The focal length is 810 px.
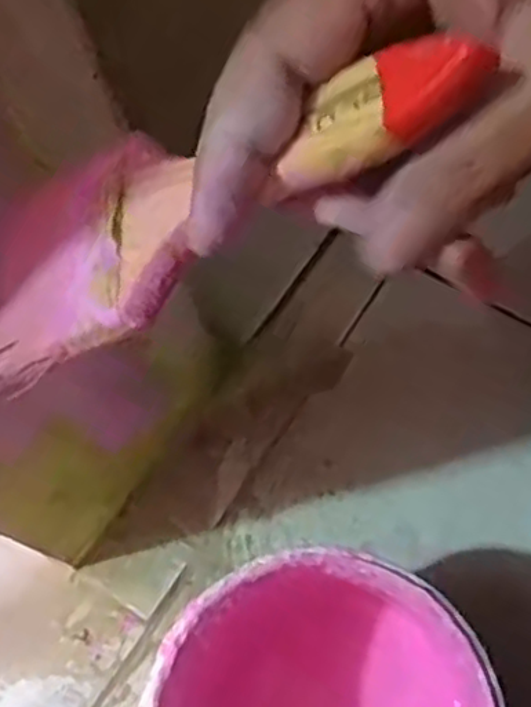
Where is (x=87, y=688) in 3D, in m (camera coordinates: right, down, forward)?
(-0.129, 0.245, 0.606)

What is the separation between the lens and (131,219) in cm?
22.3

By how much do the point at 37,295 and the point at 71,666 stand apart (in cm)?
44.6

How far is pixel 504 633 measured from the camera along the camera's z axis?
0.579 metres

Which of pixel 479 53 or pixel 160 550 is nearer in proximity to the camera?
pixel 479 53

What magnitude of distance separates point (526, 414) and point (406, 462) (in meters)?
0.106

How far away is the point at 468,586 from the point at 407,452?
117 millimetres

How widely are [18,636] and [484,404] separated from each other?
0.403 metres

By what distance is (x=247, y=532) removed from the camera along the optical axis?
638 mm

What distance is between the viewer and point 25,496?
1.872ft

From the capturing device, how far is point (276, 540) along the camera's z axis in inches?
24.08

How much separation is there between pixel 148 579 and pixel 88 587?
0.148ft

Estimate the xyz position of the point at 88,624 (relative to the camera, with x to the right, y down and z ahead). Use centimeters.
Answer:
(-13.2, 20.4, 62.3)

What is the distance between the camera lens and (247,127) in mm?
177

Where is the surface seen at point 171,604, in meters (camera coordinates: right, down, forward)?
(-0.071, 0.190, 0.625)

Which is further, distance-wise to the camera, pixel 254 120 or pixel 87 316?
pixel 87 316

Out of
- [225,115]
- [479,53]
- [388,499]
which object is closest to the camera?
[479,53]

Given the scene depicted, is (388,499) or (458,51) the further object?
(388,499)

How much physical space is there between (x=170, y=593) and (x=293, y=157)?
0.504 metres

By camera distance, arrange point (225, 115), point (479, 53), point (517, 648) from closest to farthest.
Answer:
point (479, 53) → point (225, 115) → point (517, 648)

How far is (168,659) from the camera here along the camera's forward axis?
0.427 m

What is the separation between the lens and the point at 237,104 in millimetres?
178

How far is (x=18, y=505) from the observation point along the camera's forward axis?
565mm
